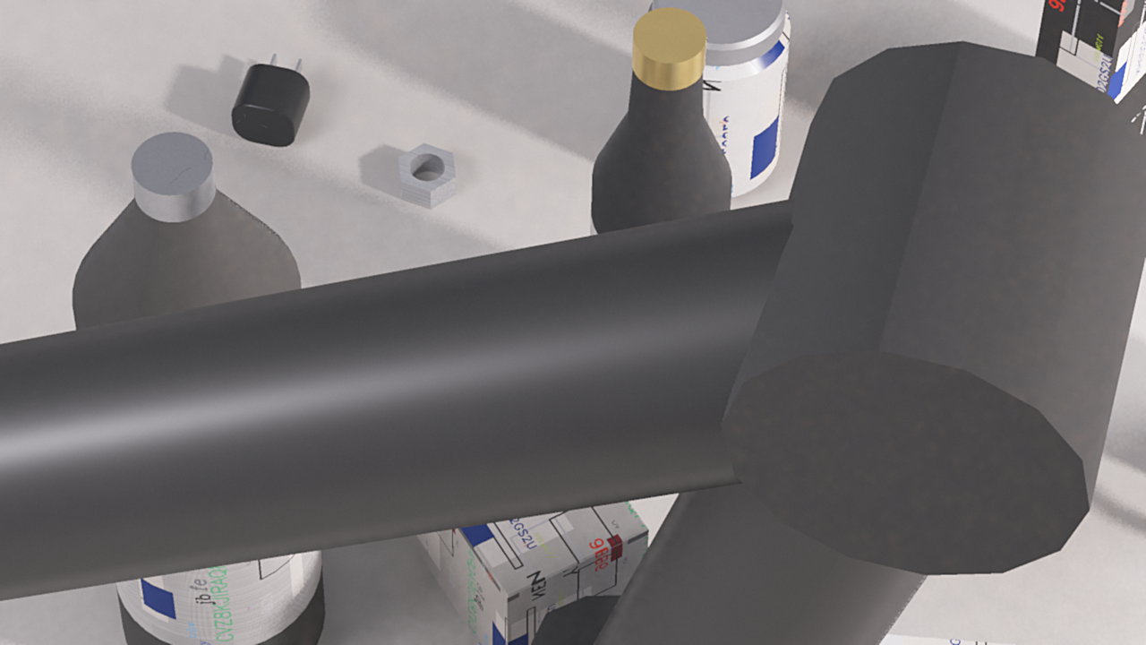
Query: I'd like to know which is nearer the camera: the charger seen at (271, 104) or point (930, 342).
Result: I'd say point (930, 342).
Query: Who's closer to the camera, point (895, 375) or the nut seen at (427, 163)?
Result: It looks like point (895, 375) is nearer.
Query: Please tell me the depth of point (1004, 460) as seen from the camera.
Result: Approximately 1.07 meters.
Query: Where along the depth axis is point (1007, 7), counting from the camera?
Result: 1.83 meters.
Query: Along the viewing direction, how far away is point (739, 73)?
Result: Looks like 1.68 meters.
